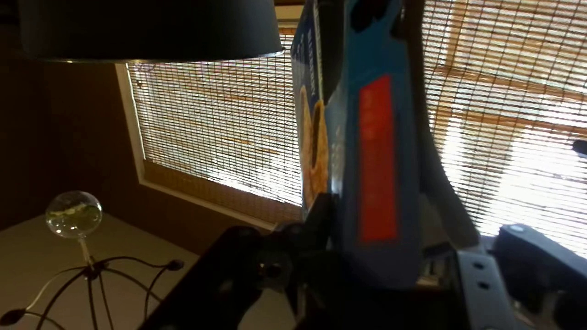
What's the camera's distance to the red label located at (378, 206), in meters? 0.103 meters
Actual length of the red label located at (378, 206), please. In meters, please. 0.050 meters
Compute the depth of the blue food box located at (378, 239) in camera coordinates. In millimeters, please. 102 millimeters
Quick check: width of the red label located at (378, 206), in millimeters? 11 millimeters
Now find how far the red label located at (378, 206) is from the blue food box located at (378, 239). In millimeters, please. 10 millimeters
